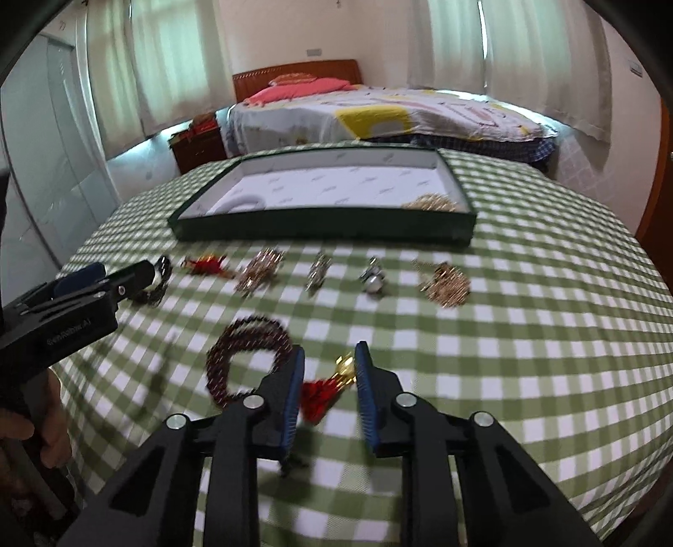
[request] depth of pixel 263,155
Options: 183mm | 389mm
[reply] 389mm
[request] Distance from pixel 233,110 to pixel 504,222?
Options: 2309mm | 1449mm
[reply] 2309mm
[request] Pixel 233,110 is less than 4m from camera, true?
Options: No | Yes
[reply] Yes
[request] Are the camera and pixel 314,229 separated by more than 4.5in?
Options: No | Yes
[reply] Yes
